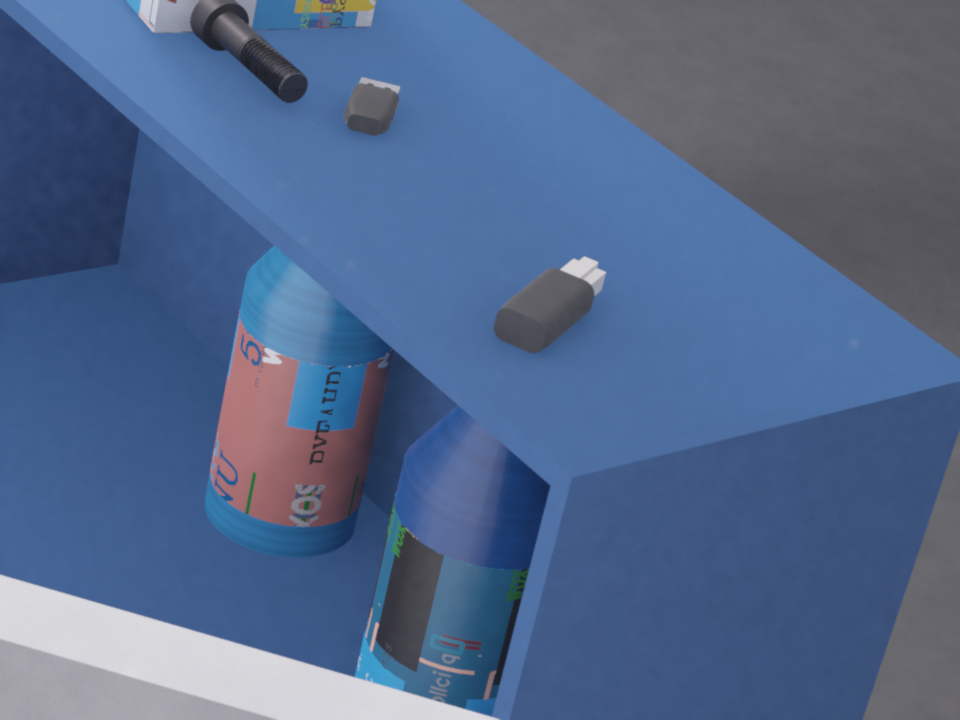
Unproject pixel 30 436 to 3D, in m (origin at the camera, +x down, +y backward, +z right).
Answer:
(0.032, -1.193, -0.186)

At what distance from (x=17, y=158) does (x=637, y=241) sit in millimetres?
399

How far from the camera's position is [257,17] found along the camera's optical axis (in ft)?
3.416

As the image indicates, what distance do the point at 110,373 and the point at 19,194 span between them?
3.70 inches

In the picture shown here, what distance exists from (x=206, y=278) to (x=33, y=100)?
10.8cm

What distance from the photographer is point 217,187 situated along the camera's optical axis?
94.3 cm

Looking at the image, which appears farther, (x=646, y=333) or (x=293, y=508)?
(x=293, y=508)

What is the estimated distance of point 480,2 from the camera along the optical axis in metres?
3.857

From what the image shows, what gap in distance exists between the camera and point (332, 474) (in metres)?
1.140

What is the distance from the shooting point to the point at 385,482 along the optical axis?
1.193 meters

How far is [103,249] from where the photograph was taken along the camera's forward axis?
4.338 feet

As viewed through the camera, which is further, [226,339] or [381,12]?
[226,339]

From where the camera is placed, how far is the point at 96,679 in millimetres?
561

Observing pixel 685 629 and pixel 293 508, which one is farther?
pixel 293 508

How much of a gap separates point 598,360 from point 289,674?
33.0 cm

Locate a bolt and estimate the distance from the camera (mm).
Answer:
(247,47), 1002 mm

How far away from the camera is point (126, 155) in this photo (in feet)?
4.270

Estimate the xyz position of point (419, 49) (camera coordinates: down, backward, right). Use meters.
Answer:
(-0.114, -1.060, -0.022)
